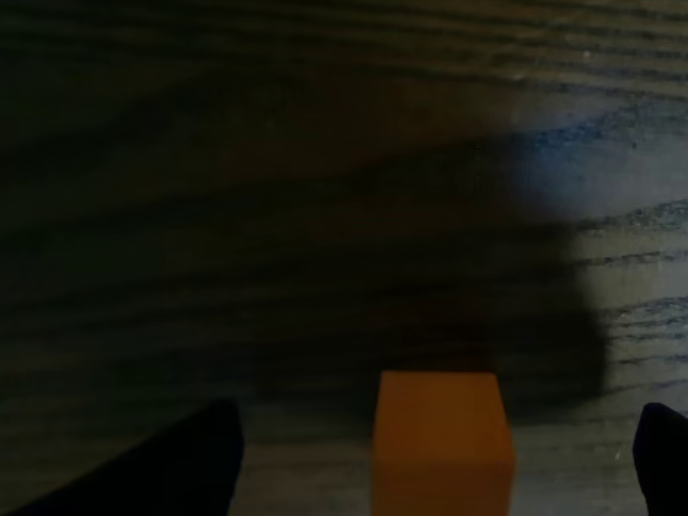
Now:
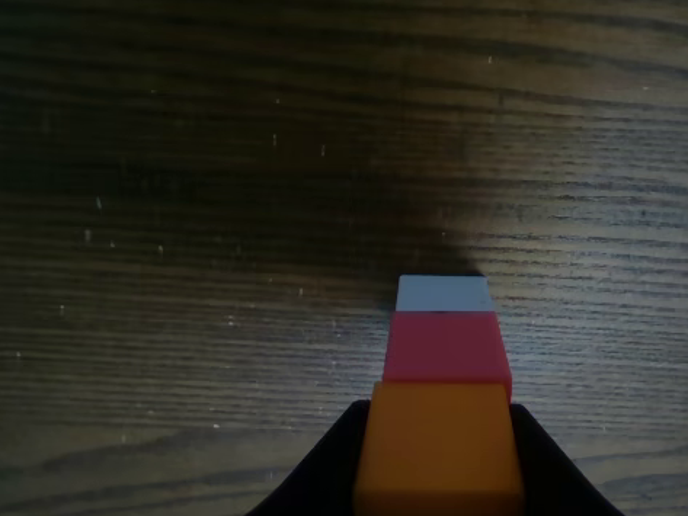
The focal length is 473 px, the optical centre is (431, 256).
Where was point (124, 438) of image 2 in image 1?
[516, 125]
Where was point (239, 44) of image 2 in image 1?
out of view
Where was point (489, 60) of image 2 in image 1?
out of view
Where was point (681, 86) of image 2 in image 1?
out of view
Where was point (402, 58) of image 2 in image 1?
out of view
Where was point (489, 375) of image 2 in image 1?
on the gripper
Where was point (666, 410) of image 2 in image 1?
out of view
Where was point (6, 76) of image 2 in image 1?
out of view
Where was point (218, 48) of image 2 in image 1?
out of view
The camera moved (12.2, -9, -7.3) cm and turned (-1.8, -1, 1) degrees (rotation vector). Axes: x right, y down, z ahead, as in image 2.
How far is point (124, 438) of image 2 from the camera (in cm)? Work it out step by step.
In image 1: (516, 125)
Lens distortion: small
Corrected for the turn = (516, 125) rotated by (1.8, 1, -1) degrees = (523, 107)
Parallax in x = 523 − 124 = 399 px
Pixels from centre = 523 − 431 = 92 px
Depth = (focal length × move right − pixels from centre × move ahead) ÷ parallax = (473 × 12.2 − 92 × (-7.3)) ÷ 399 = (5770.6 − (-671.6)) ÷ 399 = 6442.2 ÷ 399 = 16.1 cm
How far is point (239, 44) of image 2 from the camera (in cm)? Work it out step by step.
In image 1: out of view, so can't triangulate
Depth by eye ≈ 11.7 cm
